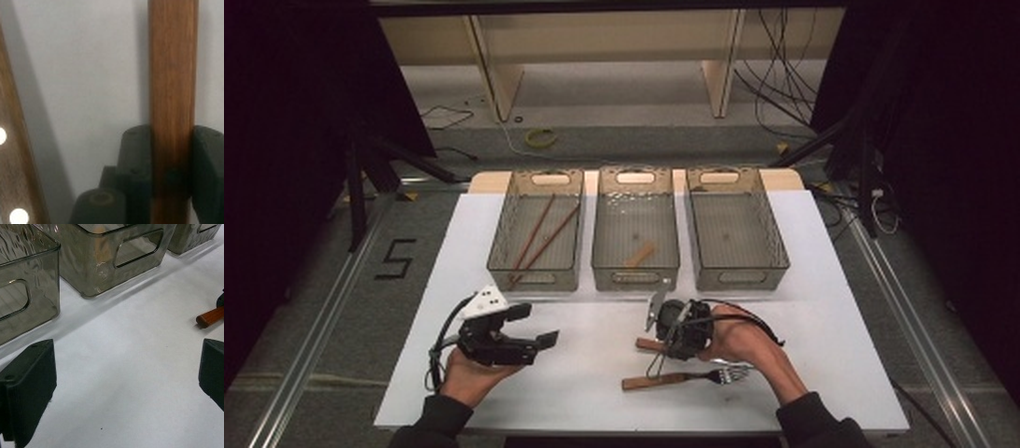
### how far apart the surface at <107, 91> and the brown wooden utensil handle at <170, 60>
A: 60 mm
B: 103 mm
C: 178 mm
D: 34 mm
D

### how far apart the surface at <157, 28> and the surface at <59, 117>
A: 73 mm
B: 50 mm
B

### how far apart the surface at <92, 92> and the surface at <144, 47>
25 mm

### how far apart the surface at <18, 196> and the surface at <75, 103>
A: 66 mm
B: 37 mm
B

